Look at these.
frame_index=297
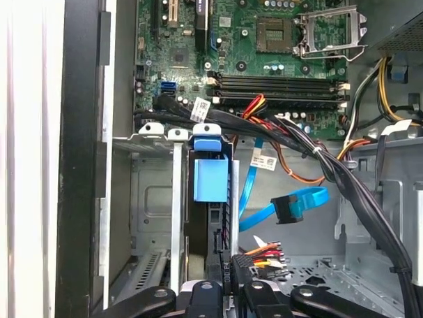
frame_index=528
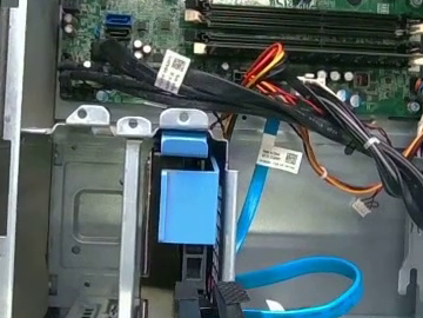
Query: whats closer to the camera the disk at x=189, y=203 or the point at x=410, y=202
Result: disk at x=189, y=203
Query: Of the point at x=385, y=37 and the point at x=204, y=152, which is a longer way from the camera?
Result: point at x=385, y=37
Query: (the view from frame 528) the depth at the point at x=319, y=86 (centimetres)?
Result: 27.8
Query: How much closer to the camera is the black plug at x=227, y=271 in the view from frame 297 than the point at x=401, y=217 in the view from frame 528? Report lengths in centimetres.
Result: 19.0
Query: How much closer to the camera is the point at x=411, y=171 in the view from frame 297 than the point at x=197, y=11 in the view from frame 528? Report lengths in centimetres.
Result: 6.4
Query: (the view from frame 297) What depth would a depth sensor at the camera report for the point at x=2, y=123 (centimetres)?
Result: 31.7
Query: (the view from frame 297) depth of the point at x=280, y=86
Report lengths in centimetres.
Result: 31.0
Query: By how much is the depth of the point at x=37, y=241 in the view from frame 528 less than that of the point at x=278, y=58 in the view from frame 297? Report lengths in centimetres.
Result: 4.3
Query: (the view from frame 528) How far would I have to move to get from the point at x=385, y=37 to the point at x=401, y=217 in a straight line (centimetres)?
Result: 12.6
